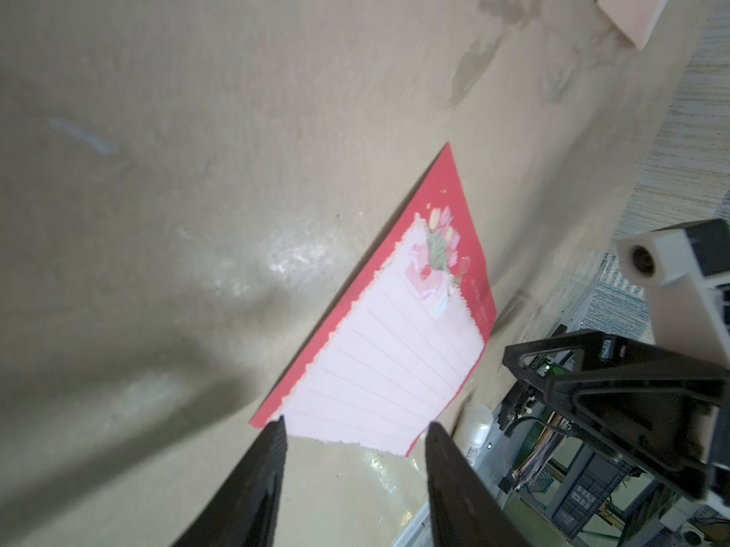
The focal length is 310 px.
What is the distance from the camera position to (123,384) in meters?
0.07

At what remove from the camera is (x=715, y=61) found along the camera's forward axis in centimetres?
44.4

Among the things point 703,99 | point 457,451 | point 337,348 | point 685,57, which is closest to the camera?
point 457,451

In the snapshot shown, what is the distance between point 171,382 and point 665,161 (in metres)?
0.73

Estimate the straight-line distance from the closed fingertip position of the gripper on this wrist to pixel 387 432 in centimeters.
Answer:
10.3

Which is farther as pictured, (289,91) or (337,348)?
(337,348)

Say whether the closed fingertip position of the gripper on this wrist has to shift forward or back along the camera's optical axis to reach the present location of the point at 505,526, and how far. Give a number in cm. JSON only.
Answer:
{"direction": "back", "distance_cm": 3.0}

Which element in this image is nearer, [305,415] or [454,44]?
[454,44]

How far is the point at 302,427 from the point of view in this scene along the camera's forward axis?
0.13m

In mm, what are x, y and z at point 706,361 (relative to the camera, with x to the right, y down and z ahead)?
(187, 45, 178)

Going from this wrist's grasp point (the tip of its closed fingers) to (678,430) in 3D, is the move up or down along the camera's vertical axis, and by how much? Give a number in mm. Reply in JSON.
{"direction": "down", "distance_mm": 31}

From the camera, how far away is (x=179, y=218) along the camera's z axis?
0.213ft

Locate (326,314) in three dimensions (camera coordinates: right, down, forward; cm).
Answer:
(-1.4, 1.3, 10.9)

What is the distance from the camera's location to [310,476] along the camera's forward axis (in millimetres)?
146

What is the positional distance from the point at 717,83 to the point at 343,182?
66.4 cm

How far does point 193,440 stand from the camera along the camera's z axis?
3.58 inches

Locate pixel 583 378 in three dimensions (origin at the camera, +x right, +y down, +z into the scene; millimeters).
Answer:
(127, 57, 185)

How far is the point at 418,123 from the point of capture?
0.10 metres

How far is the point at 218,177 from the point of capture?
0.07 m

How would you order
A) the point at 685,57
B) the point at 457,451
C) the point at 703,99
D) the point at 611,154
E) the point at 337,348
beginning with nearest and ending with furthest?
the point at 457,451 → the point at 337,348 → the point at 611,154 → the point at 685,57 → the point at 703,99

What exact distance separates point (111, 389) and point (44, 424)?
12 millimetres

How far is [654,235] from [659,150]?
0.47 metres

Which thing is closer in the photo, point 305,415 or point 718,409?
point 305,415

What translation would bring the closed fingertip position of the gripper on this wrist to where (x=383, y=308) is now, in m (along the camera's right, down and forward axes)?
(0.012, -0.034, 0.038)

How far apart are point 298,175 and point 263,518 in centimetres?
8.5

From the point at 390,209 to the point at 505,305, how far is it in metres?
0.19

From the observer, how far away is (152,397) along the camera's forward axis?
77 mm
